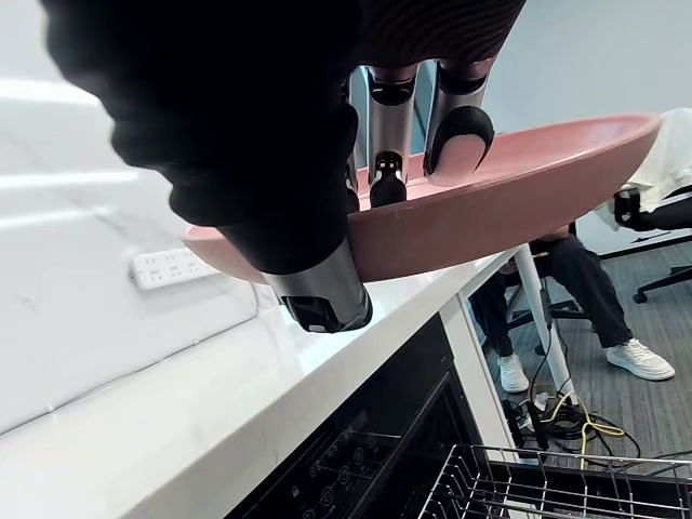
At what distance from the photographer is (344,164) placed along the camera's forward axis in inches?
2.44

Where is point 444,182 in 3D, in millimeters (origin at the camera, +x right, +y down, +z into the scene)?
(41, -34, 124)

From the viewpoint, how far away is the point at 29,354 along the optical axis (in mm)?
529

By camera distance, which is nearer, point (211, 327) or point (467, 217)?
point (467, 217)

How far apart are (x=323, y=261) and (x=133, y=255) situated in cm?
67.9

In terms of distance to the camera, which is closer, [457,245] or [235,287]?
[457,245]

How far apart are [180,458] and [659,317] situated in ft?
7.561

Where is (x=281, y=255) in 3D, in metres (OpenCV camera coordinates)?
(-0.011, -0.003, 0.063)

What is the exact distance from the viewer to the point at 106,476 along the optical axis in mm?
184

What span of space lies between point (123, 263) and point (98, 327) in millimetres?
122

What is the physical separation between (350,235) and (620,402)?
1778 millimetres

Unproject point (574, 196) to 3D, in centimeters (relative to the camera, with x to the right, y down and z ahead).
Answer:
(5.6, -1.8, 7.7)

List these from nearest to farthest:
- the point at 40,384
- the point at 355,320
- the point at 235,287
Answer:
the point at 355,320 → the point at 40,384 → the point at 235,287

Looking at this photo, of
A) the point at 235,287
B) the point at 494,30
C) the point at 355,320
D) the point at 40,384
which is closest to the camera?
the point at 494,30

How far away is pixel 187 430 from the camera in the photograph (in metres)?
0.201

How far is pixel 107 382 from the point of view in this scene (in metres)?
0.593

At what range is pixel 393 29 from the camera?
0.063 metres

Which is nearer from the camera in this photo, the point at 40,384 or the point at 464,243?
the point at 464,243

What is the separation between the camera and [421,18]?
6.1 cm

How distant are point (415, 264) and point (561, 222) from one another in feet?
0.129

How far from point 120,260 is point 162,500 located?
0.580 m

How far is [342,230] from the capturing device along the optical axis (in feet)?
0.225

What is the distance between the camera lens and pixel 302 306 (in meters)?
0.078
